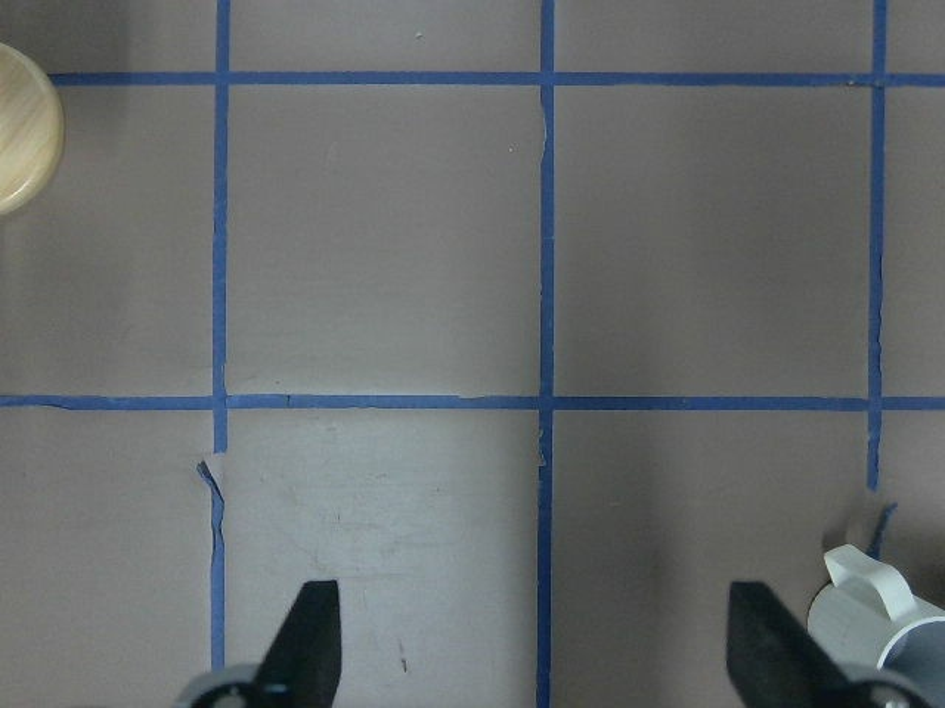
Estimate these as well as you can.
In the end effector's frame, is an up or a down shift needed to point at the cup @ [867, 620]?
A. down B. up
A

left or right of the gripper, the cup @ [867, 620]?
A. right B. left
A

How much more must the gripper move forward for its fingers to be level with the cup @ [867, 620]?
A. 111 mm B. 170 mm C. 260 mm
C

